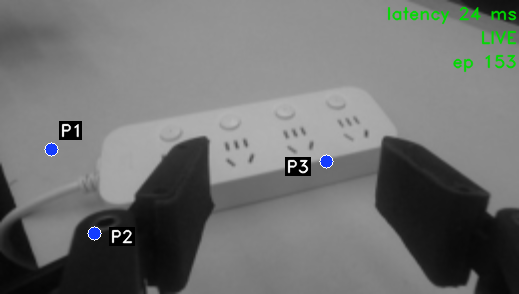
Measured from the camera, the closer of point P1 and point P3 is point P3.
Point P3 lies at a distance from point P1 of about 21.5 cm.
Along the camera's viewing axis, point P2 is 6.4 cm out.
